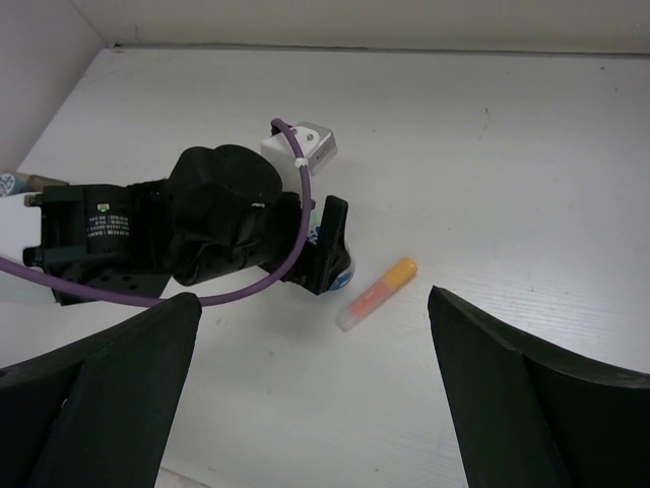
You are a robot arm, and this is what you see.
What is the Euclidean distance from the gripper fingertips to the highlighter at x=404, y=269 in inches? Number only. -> 14.2
